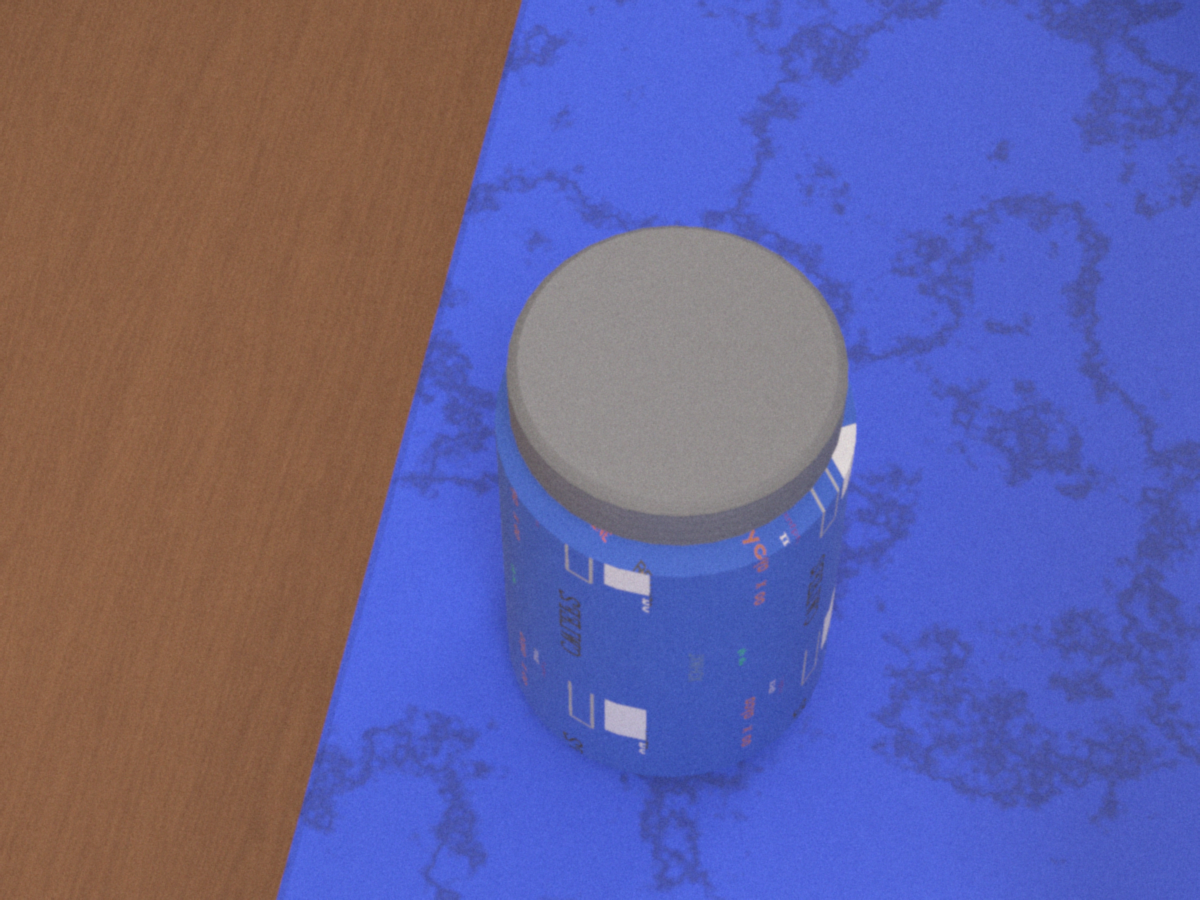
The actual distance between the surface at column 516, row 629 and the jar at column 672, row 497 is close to 8.9 cm.
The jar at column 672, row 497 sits 53.5 cm from the camera.
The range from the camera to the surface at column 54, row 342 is 180.7 cm.
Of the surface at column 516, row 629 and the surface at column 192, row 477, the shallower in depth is the surface at column 516, row 629.
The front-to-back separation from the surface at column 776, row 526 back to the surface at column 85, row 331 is 126.0 cm.
